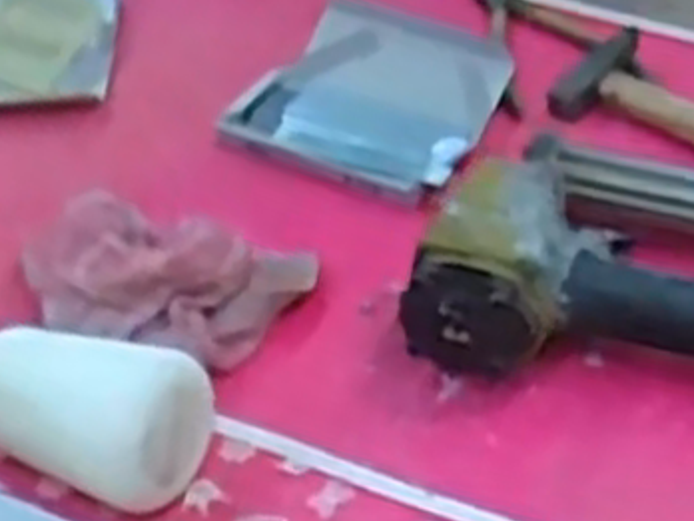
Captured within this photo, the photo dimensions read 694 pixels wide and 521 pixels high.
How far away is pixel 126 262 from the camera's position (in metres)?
0.69

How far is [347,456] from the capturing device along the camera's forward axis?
25.04 inches

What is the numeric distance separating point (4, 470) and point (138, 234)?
15.2cm

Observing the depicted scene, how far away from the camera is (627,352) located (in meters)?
0.67

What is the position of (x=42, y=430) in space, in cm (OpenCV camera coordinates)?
(-12.0, 6.7, 60.0)

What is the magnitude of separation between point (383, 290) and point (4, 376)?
194mm

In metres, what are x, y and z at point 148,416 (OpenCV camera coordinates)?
(-0.078, 0.061, 0.593)

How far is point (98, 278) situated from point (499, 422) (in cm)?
19.2

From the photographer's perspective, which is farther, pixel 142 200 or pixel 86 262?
pixel 142 200

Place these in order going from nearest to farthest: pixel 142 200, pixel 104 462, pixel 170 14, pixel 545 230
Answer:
pixel 104 462, pixel 545 230, pixel 142 200, pixel 170 14

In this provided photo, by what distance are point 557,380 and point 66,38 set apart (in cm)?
38.1

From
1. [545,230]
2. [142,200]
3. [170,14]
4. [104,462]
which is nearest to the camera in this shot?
[104,462]

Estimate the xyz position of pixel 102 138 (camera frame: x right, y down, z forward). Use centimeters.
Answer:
(-13.5, -6.7, 82.9)

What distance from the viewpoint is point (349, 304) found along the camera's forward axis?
717 mm

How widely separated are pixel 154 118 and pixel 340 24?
11.8 cm

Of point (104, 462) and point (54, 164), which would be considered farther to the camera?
point (54, 164)

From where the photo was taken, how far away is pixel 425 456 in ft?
2.08

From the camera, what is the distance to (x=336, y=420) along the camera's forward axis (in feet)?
2.15

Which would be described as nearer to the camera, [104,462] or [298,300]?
[104,462]

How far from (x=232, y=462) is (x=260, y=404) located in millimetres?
34

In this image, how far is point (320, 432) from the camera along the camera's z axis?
0.65 m

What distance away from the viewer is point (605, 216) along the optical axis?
71.7 cm

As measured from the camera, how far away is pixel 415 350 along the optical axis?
66.5cm
